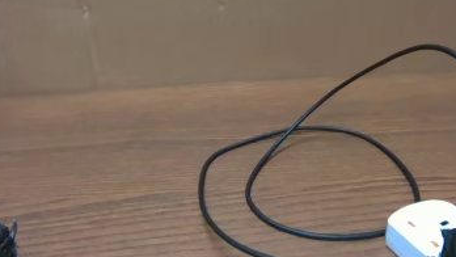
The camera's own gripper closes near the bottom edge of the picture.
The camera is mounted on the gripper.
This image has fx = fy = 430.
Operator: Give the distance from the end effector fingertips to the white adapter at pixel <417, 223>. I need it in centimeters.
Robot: ~27.8 centimeters
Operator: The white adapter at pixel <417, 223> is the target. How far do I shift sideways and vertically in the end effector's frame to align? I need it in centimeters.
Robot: right: 13.9 centimeters, down: 15.6 centimeters
